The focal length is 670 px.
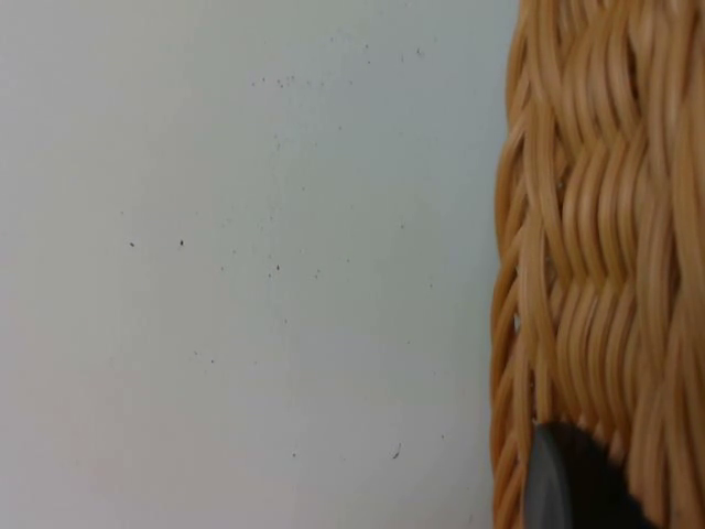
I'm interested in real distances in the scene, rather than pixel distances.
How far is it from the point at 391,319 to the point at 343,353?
0.02 meters

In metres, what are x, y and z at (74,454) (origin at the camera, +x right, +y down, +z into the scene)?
(-0.082, 0.052, 0.198)

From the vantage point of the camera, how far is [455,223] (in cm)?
26.1

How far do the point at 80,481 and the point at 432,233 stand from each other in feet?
0.47

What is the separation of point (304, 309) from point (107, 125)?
8.4 centimetres

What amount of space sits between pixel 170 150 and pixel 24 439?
94 millimetres

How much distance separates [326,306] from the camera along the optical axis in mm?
234

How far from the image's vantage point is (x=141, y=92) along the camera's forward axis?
0.21 meters

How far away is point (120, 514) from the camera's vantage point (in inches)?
8.10

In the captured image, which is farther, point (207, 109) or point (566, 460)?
point (207, 109)

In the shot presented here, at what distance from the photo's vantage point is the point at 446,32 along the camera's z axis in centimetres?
25.7

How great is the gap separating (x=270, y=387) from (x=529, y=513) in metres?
0.12

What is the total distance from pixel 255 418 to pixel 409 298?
72mm

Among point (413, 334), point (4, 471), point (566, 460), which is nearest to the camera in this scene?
point (566, 460)

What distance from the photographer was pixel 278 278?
0.739 ft

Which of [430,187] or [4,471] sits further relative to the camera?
[430,187]

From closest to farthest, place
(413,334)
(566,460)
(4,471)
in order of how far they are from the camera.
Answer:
1. (566,460)
2. (4,471)
3. (413,334)

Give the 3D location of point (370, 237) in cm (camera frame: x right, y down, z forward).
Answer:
(0.5, -1.4, 24.2)

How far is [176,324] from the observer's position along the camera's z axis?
21.1 cm

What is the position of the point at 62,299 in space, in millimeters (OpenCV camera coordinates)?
(-85, 7, 196)

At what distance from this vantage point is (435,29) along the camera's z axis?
0.26m

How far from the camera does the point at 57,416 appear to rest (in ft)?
0.64
